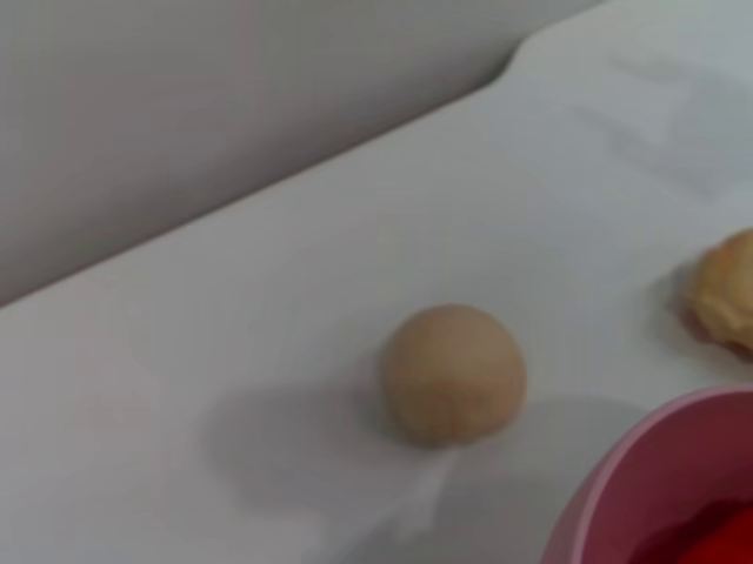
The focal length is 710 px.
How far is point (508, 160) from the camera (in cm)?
41.3
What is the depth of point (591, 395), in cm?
32.7
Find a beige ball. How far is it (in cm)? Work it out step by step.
Location: (453, 363)
Endpoints: (387, 400), (518, 348)
Size in pixels = √((518 - 387)² + (400 - 348)²) = 141 px
Physical size ≈ 6.0 cm
Distance = focal length × physical size / size in pixels = 710 × 6.0 / 141 = 30.2 cm
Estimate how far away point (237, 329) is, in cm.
34.8
